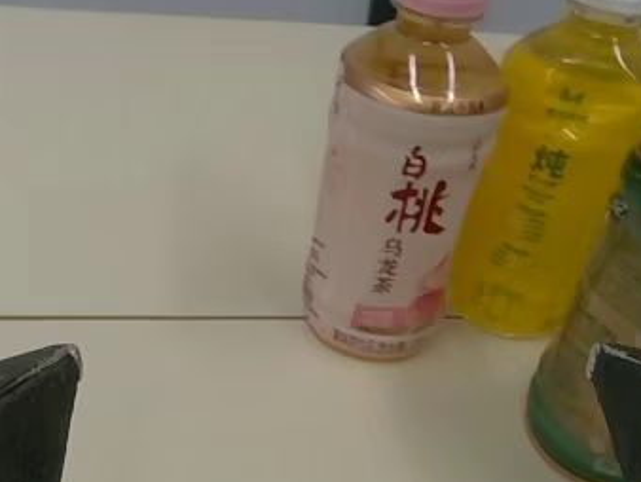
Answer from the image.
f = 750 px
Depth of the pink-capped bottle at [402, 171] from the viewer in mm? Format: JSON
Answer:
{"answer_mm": 262}
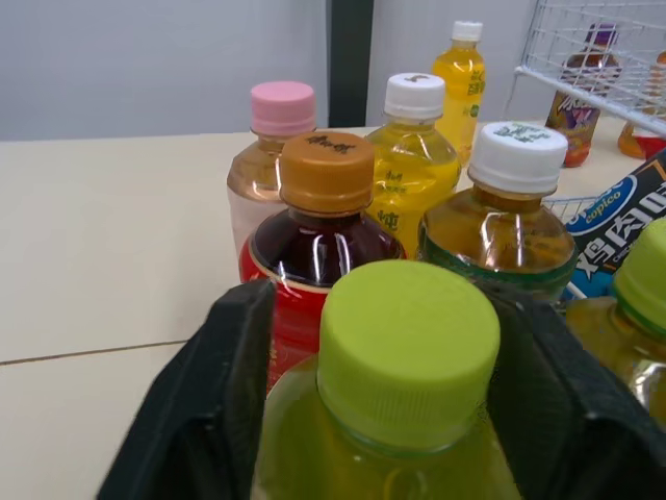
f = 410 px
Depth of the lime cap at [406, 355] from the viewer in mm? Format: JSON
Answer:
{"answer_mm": 68}
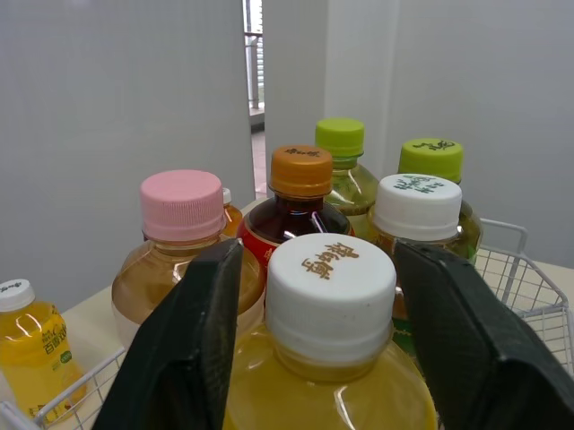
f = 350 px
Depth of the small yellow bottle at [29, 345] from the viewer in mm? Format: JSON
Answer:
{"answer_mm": 303}
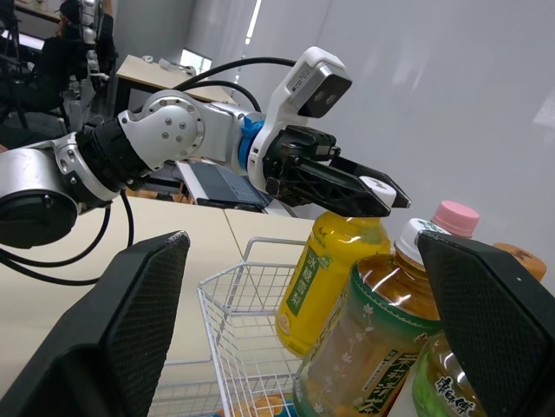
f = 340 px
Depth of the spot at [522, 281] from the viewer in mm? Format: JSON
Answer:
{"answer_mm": 69}
